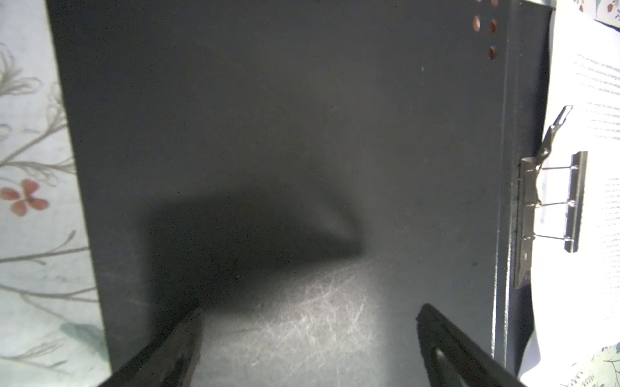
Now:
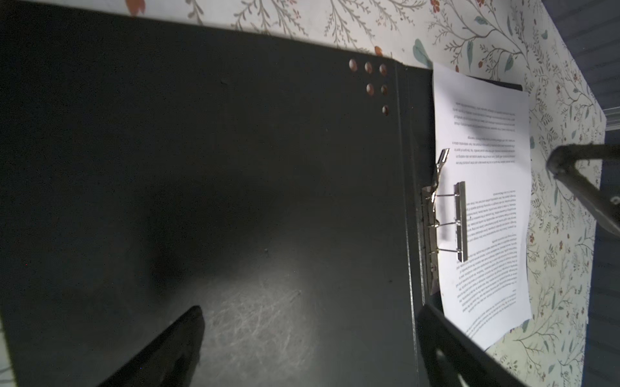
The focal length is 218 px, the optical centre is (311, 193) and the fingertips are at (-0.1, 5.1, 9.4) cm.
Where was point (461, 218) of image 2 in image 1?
[578, 197]
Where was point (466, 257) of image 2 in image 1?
[577, 248]
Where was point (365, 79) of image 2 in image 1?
[472, 8]
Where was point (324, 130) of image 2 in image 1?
[419, 68]
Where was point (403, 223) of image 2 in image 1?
[496, 200]
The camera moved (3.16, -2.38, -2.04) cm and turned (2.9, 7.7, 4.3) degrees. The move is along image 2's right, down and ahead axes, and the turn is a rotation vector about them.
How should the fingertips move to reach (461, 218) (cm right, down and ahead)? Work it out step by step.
In image 1: (578, 197)
Lens distortion: small
Corrected for the turn = (578, 197) rotated by (-2.9, -7.7, -4.3) degrees = (515, 190)
Disparity in x = 515 - 461 = 54 px
Pixels from centre = 515 - 311 = 204 px
Depth = (focal length * move right - pixels from centre * move ahead) / disparity = (218 * 3.16 - 204 * (-2.04)) / 54 = (688.88 - (-416.16)) / 54 = 1105.04 / 54 = 20.5 cm
Right of the camera ≈ 14.2 cm
Down from the camera ≈ 2.2 cm
Offset = (right, down, depth) - fingertips = (14.2, 2.2, 20.5) - (-0.1, 5.1, 9.4) = (14.3, -2.9, 11.1) cm
Would the fingertips close on that exact spot? no
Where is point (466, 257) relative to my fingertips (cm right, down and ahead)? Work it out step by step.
In image 1: (577, 248)
Lens distortion: small
Corrected for the turn = (577, 248) rotated by (-2.9, -7.7, -4.3) degrees = (519, 235)
Disparity in x = 519 - 466 = 53 px
Pixels from centre = 519 - 311 = 208 px
Depth = (focal length * move right - pixels from centre * move ahead) / disparity = (218 * 3.16 - 208 * (-2.04)) / 53 = (688.88 - (-424.32)) / 53 = 1113.2 / 53 = 21.0 cm
Right of the camera ≈ 15.0 cm
Down from the camera ≈ 5.8 cm
Offset = (right, down, depth) - fingertips = (15.0, 5.8, 21.0) - (-0.1, 5.1, 9.4) = (15.1, 0.7, 11.6) cm
Would the fingertips close on that exact spot? no
